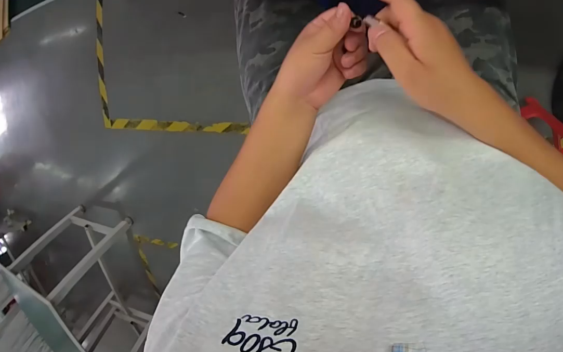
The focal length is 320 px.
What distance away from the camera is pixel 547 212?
0.21 m

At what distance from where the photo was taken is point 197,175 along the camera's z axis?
1.36 m

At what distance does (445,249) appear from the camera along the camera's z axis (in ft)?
0.72

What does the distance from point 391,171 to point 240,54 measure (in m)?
0.38

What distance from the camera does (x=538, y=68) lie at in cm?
84.9

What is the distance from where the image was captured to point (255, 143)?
37.3 centimetres

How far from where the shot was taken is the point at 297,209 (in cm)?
34.6

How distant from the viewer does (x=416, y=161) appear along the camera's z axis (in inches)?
11.64

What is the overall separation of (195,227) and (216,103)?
2.938ft

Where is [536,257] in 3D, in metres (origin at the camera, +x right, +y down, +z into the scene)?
(0.191, 0.071, 0.183)

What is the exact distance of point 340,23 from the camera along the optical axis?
0.29 m

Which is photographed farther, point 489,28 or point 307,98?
point 489,28

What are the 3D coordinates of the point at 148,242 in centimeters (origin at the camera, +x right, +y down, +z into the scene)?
(-75.2, 37.1, 164.6)

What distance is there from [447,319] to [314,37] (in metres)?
0.30

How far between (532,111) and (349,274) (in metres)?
0.93

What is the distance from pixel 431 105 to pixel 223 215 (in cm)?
28.0

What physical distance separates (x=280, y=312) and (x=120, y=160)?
1.50 meters

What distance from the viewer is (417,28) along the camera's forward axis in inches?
9.53

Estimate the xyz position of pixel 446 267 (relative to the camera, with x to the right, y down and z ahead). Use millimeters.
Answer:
(118, 71, 207)
